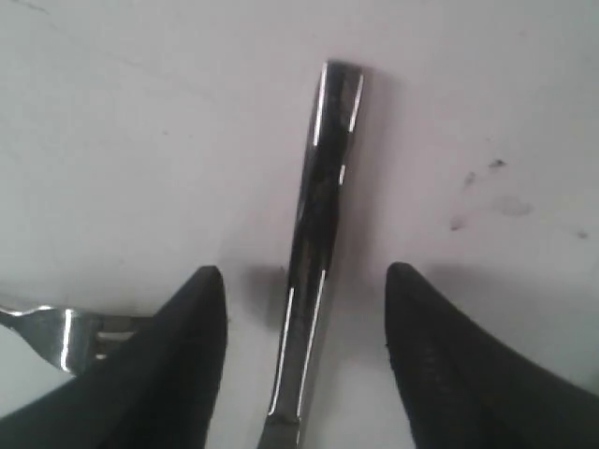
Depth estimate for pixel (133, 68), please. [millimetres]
Its depth is about 118 millimetres.
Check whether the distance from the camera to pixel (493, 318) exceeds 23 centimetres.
no
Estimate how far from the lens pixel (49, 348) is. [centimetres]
The camera is 14.0 centimetres from pixel (49, 348).
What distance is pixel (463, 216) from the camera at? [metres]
I'd estimate 0.132 metres.
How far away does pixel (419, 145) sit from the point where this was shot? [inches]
I'd estimate 4.9 inches.
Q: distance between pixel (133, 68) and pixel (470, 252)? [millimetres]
The distance is about 106 millimetres.
